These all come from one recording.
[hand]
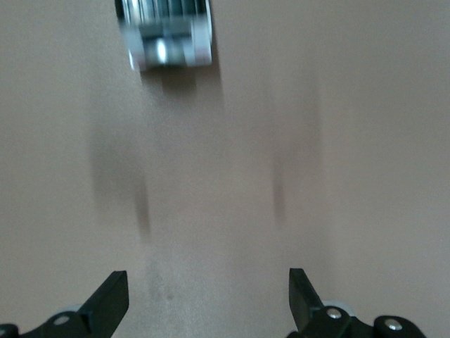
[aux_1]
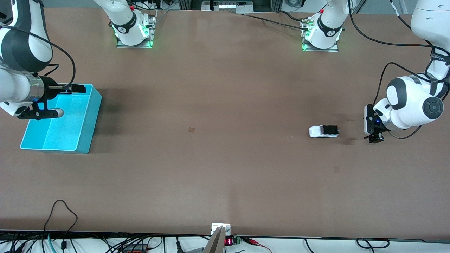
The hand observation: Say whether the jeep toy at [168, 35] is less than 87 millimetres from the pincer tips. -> nope
